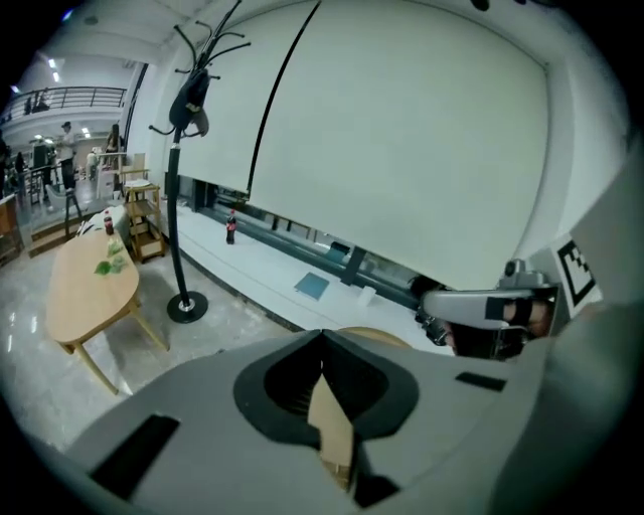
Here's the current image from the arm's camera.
camera-to-point (444, 235) distance	658 millimeters
camera-to-point (392, 232) distance	745 millimeters
camera-to-point (272, 174) distance	852 millimeters
camera-to-point (393, 127) distance	565 millimeters
camera-to-point (378, 280) distance	1064 millimeters
